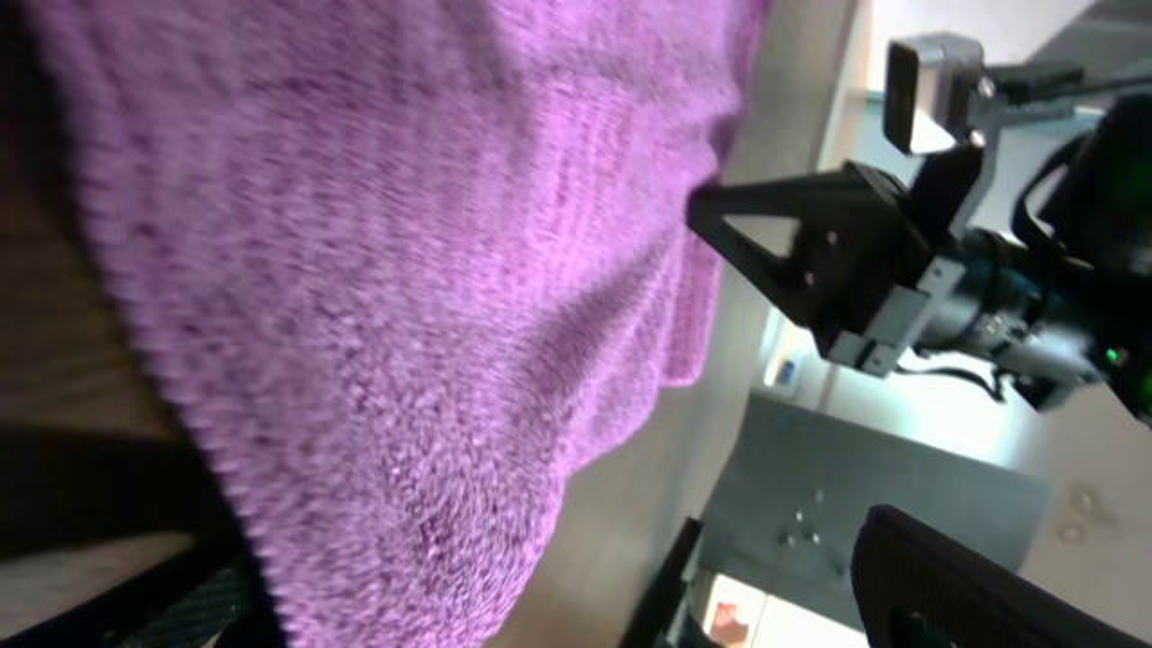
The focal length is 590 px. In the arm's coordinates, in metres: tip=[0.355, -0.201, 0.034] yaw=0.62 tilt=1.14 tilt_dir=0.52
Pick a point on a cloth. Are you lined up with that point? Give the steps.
Cloth: pixel (398, 270)
Spot straight below the gripper: (348, 442)
Error right in the image ≈ 0.021 m
Error up in the image ≈ 0.027 m
Image right, in the arm's axes = (cos(yaw), sin(yaw)) = (cos(0.62), sin(0.62)) = (0.814, 0.581)
Image up, in the arm's axes = (-sin(yaw), cos(yaw)) = (-0.581, 0.814)
Move = error right × image right + error up × image up = 0.021 × (0.814, 0.581) + 0.027 × (-0.581, 0.814) = (0.001, 0.034) m
New position = tip + move = (0.355, -0.201) + (0.001, 0.034) = (0.356, -0.167) m
Length of the move = √(0.001² + 0.034²) = 0.034 m
Lined up (within 0.02 m)? 0.034 ≥ 0.02, so no
